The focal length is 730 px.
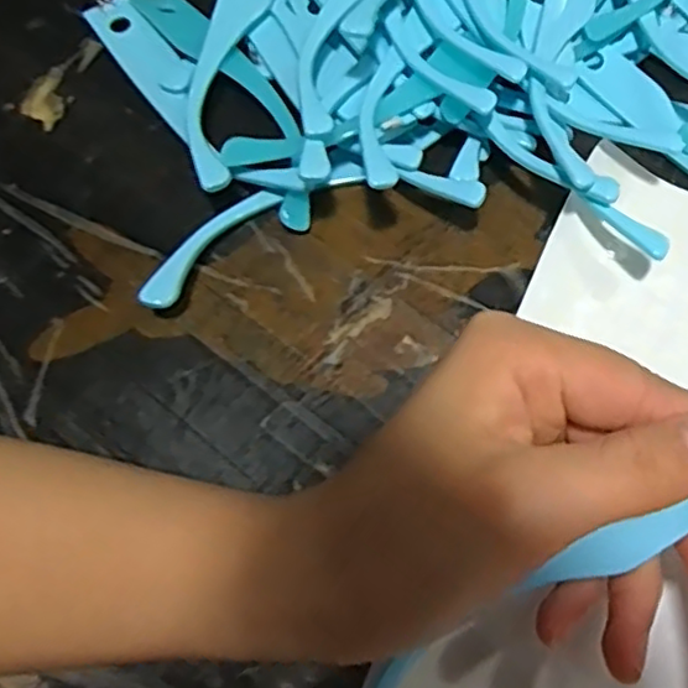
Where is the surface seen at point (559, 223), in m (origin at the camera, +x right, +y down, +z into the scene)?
(0.079, -0.044, 0.255)

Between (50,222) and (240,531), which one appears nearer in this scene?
(240,531)

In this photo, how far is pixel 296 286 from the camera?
272 millimetres

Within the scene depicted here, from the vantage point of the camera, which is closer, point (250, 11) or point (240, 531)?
point (240, 531)

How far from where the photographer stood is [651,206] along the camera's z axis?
0.854 feet

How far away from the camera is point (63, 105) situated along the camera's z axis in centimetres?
31.3

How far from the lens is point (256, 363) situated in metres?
0.265

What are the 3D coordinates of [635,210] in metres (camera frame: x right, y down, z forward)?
(0.110, -0.050, 0.259)

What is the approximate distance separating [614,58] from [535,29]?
0.039 meters

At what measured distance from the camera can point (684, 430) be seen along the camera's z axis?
161mm

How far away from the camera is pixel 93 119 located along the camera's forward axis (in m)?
0.309

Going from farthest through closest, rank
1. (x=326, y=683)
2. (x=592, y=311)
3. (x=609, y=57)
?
(x=609, y=57), (x=592, y=311), (x=326, y=683)

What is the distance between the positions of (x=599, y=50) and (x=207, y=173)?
164 millimetres

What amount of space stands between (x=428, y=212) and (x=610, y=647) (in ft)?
0.528

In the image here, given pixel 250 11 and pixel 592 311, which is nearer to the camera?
pixel 592 311

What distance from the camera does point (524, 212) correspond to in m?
0.274

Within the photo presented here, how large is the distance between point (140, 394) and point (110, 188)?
85 mm

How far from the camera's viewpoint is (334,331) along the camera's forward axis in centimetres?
26.6

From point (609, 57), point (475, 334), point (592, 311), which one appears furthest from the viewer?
point (609, 57)

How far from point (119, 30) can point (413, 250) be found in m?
0.163

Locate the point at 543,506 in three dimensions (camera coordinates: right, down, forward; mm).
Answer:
(42, 33, 152)

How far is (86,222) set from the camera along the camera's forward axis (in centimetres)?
29.1

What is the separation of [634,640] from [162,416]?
0.527 feet
